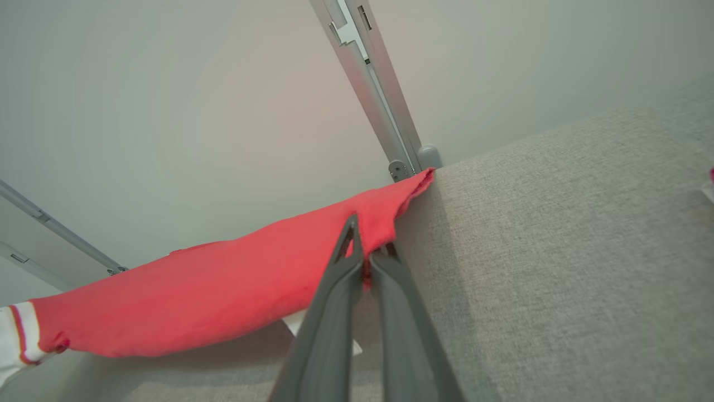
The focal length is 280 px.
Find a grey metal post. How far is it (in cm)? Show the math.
Pixel: (373, 90)
Edges: (355, 92), (395, 73)
Apparent size = sqrt((395 - 355)**2 + (92 - 73)**2) = 44 px
Actual size ~ 7.5 cm
Depth = focal length * actual size / apparent size = 280 * 7.5 / 44 = 47.7 cm
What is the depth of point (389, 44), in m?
0.44
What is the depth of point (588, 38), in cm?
40.5
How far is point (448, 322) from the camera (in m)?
0.15
